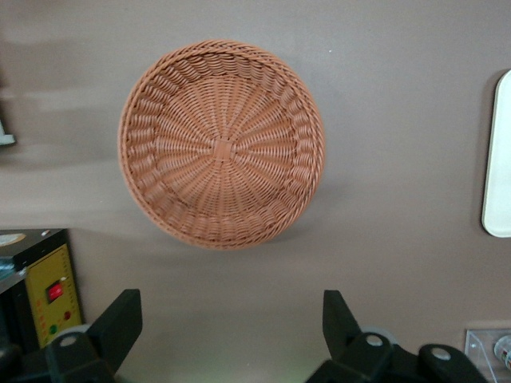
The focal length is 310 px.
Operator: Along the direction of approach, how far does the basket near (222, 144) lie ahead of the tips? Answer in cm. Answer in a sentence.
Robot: Depth-wise, along the approach, the basket near (222, 144) lies in front of the fingers by 32.8 cm.
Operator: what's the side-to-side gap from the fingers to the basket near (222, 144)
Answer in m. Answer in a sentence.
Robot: The side offset from the fingertips to the basket near (222, 144) works out to 0.040 m left.
